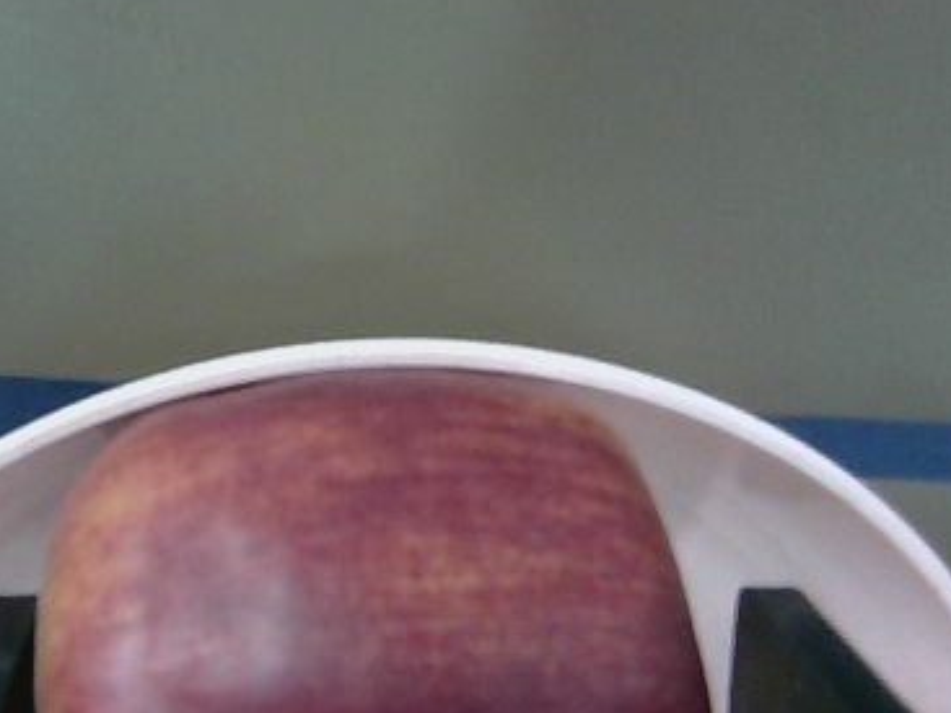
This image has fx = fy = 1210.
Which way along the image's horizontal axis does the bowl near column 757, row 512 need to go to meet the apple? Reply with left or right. left
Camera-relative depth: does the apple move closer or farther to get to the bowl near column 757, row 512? farther
